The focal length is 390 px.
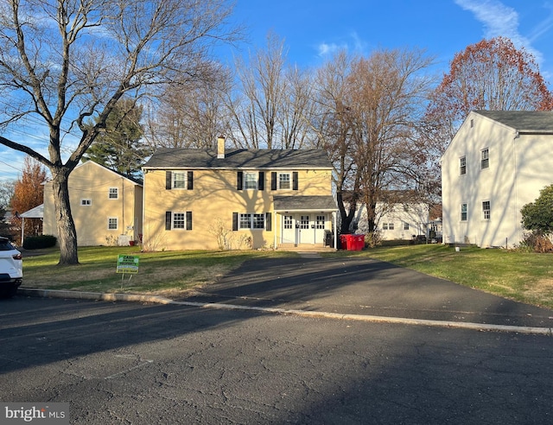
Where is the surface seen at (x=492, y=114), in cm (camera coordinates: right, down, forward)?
(1264, -575, 2280)

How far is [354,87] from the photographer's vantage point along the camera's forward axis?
30.5 metres

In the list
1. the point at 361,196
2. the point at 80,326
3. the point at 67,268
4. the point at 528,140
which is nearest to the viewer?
the point at 80,326

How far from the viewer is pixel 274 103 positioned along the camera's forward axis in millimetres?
38219

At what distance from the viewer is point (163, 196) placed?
25922 millimetres

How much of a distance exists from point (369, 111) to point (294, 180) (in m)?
9.01

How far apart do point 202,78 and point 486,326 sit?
47.3 ft

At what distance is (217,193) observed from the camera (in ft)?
85.4

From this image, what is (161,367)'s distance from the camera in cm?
464

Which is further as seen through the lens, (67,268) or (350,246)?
(350,246)

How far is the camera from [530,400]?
3768 mm

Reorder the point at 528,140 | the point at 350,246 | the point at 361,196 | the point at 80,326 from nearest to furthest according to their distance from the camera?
1. the point at 80,326
2. the point at 528,140
3. the point at 350,246
4. the point at 361,196

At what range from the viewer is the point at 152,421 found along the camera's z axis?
11.0 ft

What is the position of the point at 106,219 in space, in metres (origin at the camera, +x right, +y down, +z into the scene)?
(-14.41, 0.62, 33.00)

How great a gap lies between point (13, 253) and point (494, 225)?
71.2 ft

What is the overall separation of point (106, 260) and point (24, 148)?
6.00 m

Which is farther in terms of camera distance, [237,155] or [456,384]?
[237,155]

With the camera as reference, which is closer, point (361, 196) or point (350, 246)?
point (350, 246)

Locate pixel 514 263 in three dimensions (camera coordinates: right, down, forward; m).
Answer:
(8.80, 1.87, 14.38)

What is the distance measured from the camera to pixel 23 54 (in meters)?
14.7

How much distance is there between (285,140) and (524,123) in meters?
22.4

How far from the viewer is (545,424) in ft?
10.9

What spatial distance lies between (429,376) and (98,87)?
15843 mm
